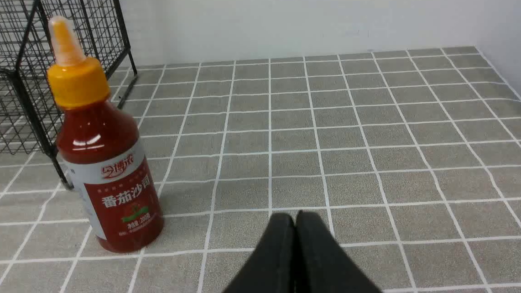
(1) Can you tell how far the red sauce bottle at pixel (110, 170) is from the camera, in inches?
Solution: 10.8 inches.
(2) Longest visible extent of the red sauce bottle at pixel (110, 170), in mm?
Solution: It's 176 millimeters long.
